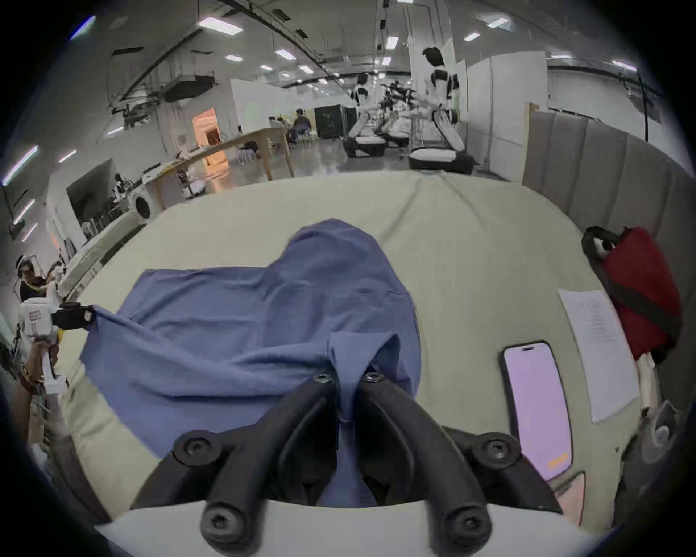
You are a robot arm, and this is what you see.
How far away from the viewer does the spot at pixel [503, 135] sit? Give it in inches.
Roughly 64.9 inches from the viewpoint.
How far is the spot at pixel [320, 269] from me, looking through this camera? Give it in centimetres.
Depth: 28.0 centimetres.
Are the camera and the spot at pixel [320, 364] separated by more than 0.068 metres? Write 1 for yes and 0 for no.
1
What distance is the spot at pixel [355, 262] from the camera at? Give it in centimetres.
29.2 centimetres.
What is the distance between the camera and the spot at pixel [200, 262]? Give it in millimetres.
The spot at pixel [200, 262] sits about 372 millimetres away.
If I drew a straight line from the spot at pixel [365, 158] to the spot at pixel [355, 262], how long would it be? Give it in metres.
3.456 metres
